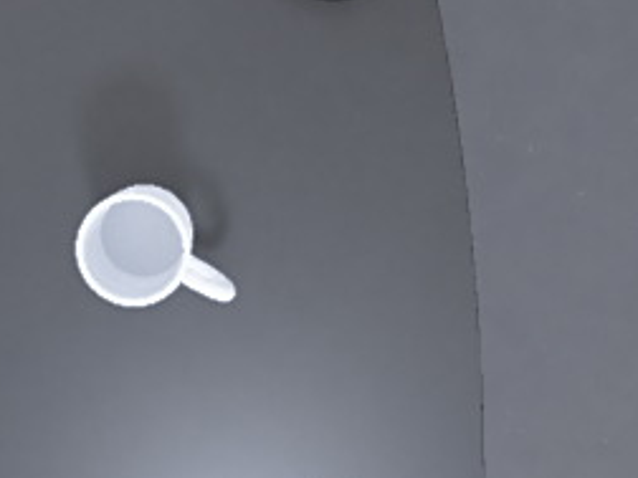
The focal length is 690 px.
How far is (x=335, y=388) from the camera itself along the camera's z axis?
1.657 ft

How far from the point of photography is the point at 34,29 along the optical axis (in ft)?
1.422

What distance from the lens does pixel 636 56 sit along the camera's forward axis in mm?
1209

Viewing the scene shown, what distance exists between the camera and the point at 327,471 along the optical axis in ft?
1.688

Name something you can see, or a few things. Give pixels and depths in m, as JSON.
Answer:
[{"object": "mug", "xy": [143, 249], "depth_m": 0.464}]

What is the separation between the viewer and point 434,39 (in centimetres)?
47.9

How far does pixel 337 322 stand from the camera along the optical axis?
19.59 inches

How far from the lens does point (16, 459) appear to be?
1.554 feet

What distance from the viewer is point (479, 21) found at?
115.2 centimetres
